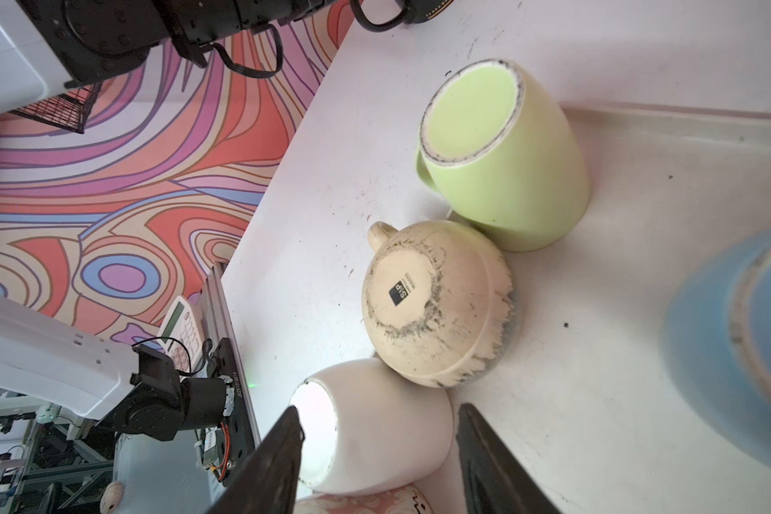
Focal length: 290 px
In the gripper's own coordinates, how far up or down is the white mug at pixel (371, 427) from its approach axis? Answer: down by 7.2 cm
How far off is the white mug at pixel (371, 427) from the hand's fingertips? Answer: 8.6 cm
